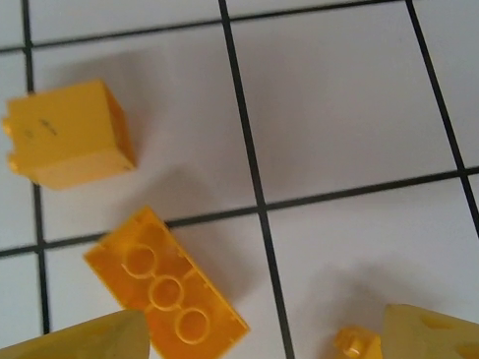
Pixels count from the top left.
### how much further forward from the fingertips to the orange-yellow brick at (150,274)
The orange-yellow brick at (150,274) is 5.2 cm ahead.

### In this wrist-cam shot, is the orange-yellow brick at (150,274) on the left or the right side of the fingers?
Left for the orange-yellow brick at (150,274).

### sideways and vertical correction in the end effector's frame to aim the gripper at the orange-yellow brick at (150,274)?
Go 4.3 cm to the left and 2.7 cm down.

